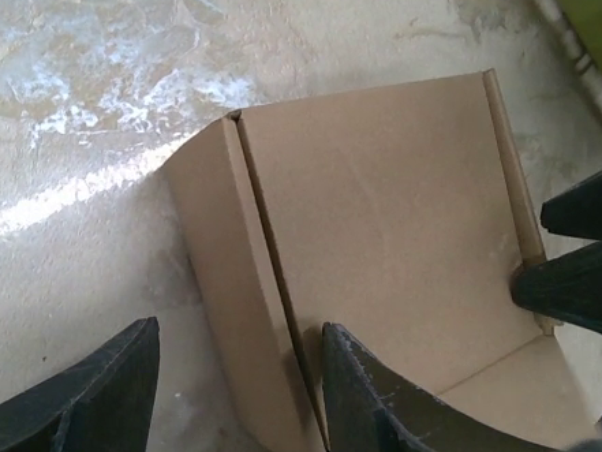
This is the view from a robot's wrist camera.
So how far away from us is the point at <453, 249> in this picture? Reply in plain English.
Estimated at 0.181 metres.

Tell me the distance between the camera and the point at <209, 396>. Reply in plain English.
0.192 metres, roughly.

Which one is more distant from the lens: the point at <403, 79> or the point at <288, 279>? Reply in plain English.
The more distant is the point at <403, 79>.

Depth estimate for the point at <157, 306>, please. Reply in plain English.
Maybe 0.187 metres.

